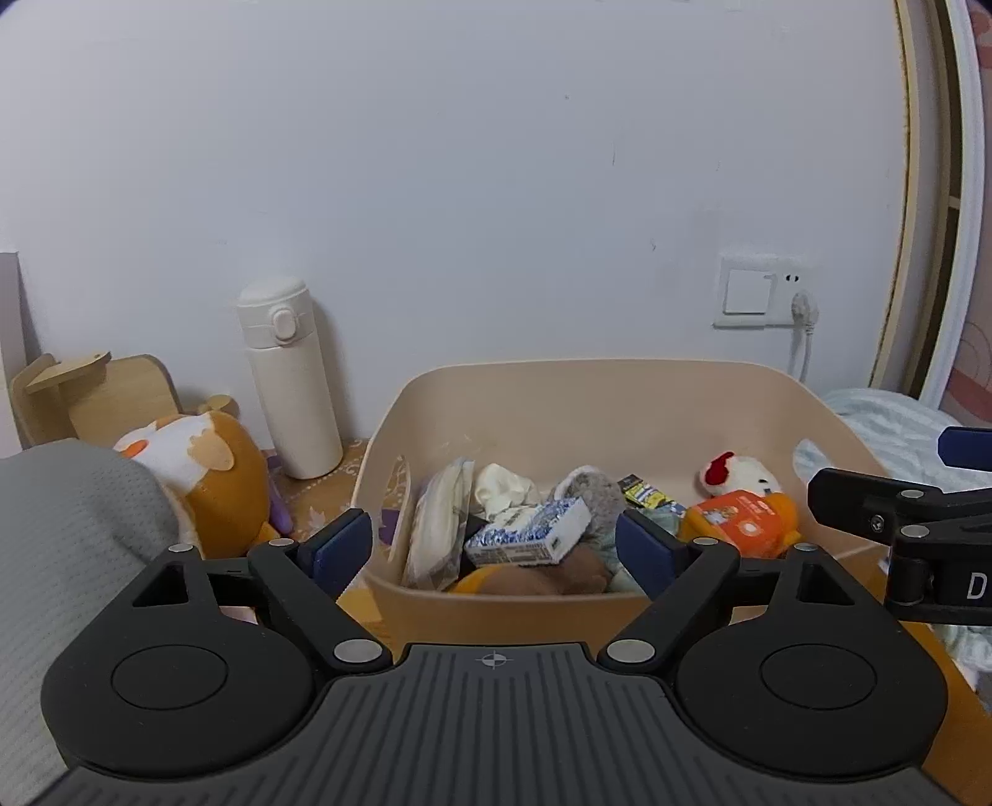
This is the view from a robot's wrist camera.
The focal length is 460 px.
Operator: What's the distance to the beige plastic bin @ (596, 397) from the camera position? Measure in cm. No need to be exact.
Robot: 35 centimetres.
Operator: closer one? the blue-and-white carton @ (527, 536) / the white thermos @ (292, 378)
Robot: The blue-and-white carton.
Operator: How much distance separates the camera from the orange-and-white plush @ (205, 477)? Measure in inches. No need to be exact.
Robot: 11 inches.
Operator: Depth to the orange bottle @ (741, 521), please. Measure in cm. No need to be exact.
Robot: 26 centimetres.
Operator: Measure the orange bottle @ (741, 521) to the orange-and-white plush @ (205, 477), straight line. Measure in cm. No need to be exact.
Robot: 36 centimetres.
